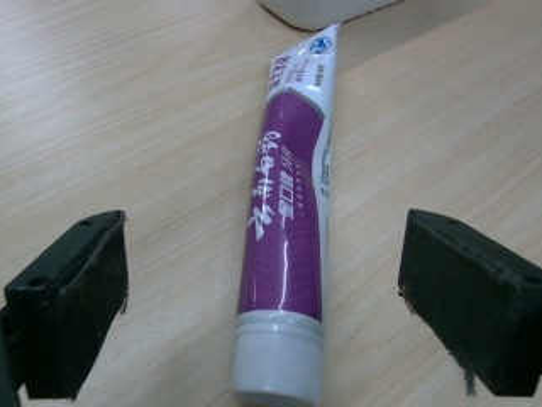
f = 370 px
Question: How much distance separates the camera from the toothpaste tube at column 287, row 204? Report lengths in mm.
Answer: 138

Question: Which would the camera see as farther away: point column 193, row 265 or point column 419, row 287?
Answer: point column 193, row 265

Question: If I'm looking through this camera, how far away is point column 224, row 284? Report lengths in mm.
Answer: 145

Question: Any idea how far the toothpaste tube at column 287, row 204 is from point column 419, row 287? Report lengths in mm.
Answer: 57

